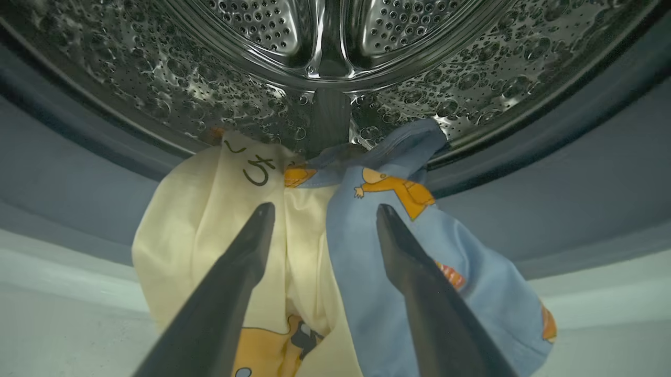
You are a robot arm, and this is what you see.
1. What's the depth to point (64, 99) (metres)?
0.147 m
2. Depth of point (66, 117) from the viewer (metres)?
0.147 m
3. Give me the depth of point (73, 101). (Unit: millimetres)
151 mm
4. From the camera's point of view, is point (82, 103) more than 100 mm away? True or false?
true
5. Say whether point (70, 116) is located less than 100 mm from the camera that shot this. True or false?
false
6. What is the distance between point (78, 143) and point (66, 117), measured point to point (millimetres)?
17 mm
